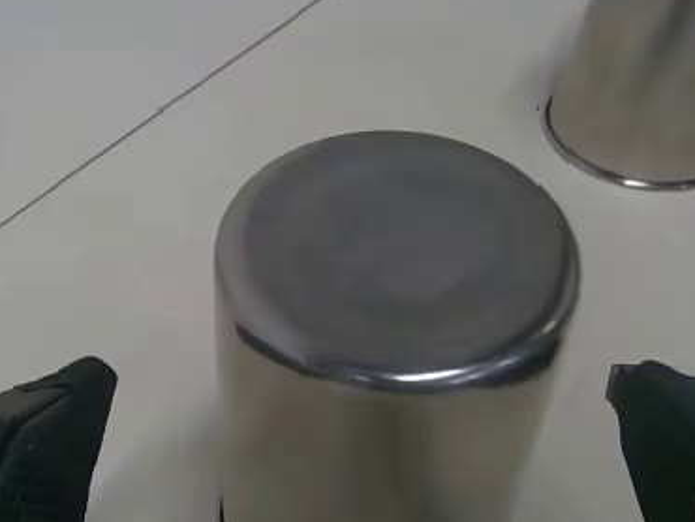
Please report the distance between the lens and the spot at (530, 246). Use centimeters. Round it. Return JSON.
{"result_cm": 10}

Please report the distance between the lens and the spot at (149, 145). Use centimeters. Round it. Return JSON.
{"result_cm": 22}

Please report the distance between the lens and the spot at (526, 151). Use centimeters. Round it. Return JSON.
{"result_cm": 23}

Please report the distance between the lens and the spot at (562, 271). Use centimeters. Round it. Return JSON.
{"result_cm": 10}

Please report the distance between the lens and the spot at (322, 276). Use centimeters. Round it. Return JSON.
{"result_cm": 9}

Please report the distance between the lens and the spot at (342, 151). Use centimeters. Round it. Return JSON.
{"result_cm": 11}

